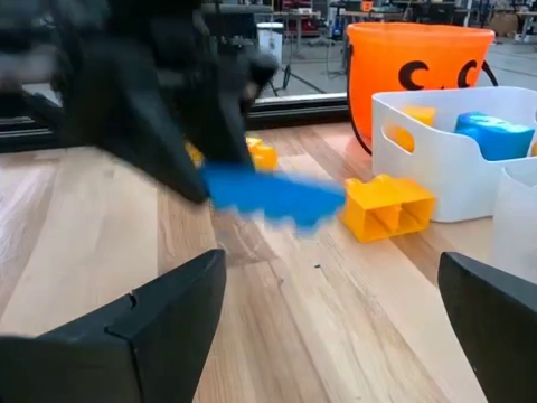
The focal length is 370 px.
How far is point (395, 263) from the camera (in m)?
0.267
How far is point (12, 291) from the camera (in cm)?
23.3
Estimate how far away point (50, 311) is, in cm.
21.9
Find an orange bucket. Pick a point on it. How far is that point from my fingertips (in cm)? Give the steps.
Where the fingertips would meet: at (336, 266), depth ≈ 10.9 cm
Orange bucket: at (410, 56), depth ≈ 39.9 cm
Ahead = object depth − fingertip depth = 39.9 − 10.9 = 29.0 cm
Right of the fingertips ≈ 10.9 cm
Down from the fingertips ≈ -18.0 cm
Total distance = √(ahead² + right² + down²) = √(29.0² + 10.9² + (-18.0)²) = 35.8 cm
